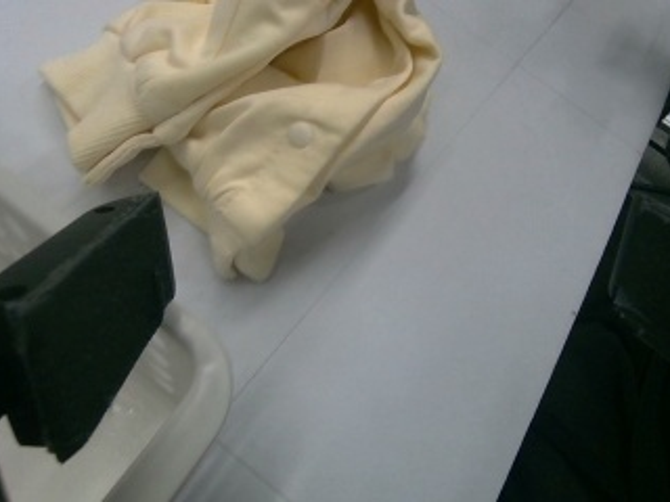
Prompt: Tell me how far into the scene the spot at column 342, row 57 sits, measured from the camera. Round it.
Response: Approx. 0.19 m

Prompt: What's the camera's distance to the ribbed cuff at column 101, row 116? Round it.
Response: Approx. 0.18 m

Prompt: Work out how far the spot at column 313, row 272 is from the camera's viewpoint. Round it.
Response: Approx. 0.21 m

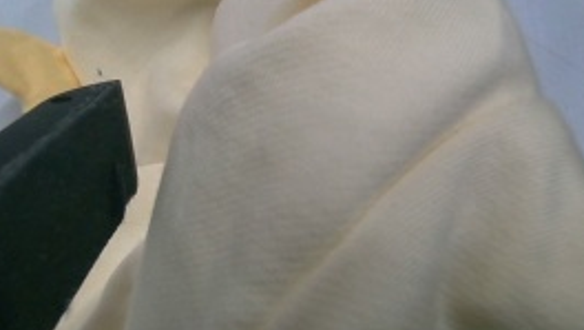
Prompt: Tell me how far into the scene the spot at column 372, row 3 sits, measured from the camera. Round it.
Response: Approx. 0.06 m

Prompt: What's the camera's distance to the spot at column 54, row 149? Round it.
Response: Approx. 0.07 m

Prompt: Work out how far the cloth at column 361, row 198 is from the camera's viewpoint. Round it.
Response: Approx. 0.05 m

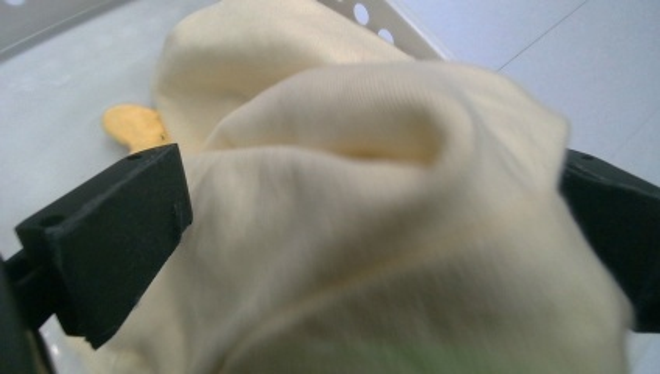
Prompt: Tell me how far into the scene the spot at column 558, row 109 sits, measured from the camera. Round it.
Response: Approx. 0.22 m

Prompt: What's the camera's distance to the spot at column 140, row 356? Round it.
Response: Approx. 0.14 m

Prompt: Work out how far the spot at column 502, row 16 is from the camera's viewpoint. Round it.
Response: Approx. 0.24 m

